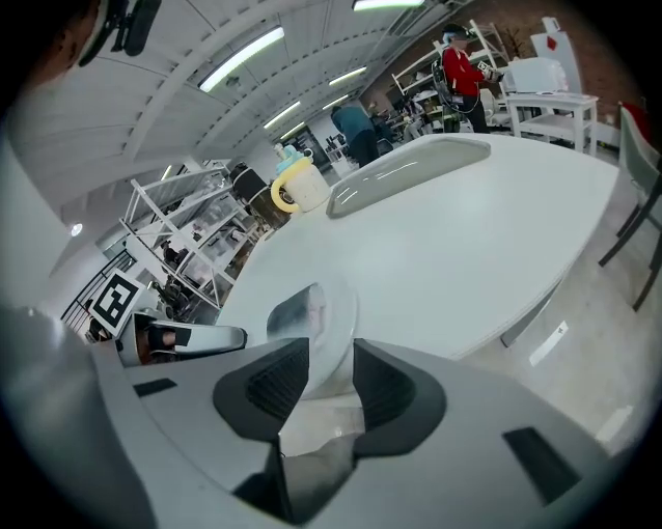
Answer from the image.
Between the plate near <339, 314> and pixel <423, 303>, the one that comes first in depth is pixel <423, 303>.
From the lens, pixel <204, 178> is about 1911 mm away.
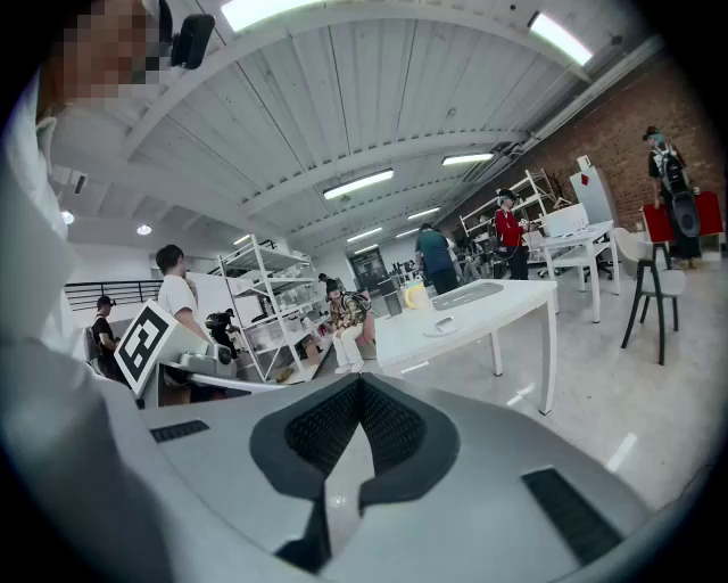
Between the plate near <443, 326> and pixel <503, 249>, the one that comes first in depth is the plate near <443, 326>.
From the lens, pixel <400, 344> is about 613 mm away.
